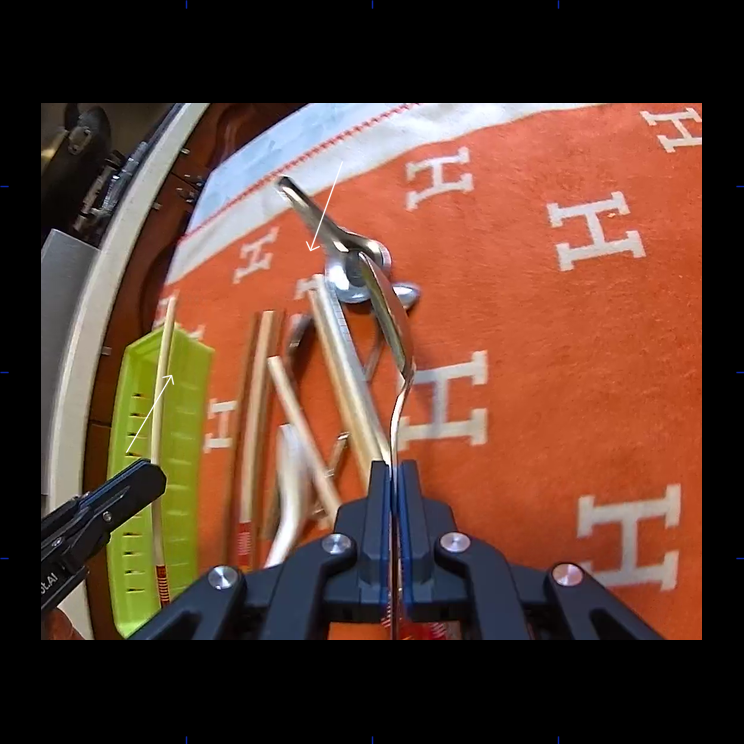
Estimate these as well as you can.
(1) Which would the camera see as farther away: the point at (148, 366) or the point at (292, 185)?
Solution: point at (148, 366)
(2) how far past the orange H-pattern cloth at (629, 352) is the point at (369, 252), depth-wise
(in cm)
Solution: 8.6
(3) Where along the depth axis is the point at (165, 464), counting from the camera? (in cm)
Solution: 23.7
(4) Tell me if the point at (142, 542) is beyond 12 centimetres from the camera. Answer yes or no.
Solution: yes
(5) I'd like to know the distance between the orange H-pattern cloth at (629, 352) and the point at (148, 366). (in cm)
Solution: 40.2
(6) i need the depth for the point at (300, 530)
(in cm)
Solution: 19.2
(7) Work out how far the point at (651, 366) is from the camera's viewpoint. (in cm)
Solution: 12.1
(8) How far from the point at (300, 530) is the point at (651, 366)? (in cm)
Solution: 19.8
